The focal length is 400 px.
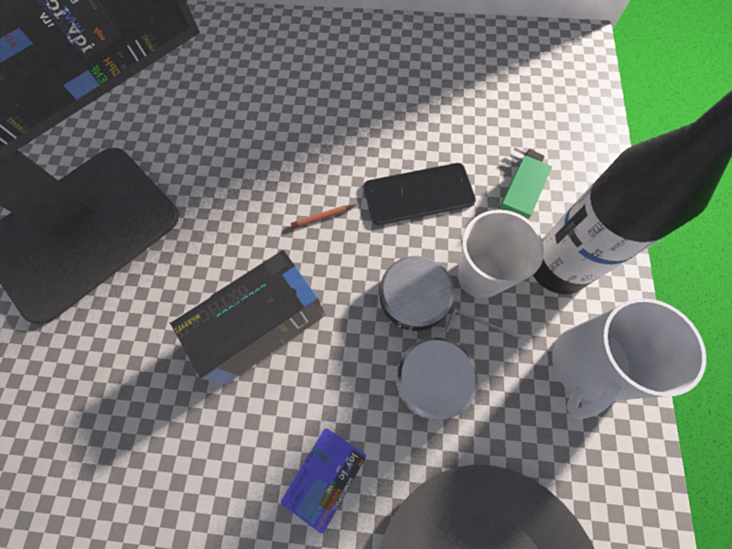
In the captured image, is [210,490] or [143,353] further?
[143,353]

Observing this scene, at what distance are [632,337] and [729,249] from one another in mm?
1480

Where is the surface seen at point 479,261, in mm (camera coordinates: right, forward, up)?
(141, 494, 17)

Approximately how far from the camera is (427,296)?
0.45 metres

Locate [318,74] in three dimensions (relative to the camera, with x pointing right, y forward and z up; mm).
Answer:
(-73, 611, 309)

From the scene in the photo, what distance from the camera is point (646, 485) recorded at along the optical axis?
408mm

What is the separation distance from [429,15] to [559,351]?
566 mm

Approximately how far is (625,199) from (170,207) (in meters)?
0.51

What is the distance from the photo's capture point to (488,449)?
423 millimetres

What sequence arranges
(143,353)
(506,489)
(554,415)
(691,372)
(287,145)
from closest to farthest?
1. (691,372)
2. (506,489)
3. (554,415)
4. (143,353)
5. (287,145)

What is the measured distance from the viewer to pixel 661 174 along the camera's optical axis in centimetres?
28.9

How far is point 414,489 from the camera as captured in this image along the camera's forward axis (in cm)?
39.6

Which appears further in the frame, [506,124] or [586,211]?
[506,124]

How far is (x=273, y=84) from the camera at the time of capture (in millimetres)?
606

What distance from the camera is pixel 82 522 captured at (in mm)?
407

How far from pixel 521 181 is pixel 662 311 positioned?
0.696 ft

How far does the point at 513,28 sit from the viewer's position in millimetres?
636
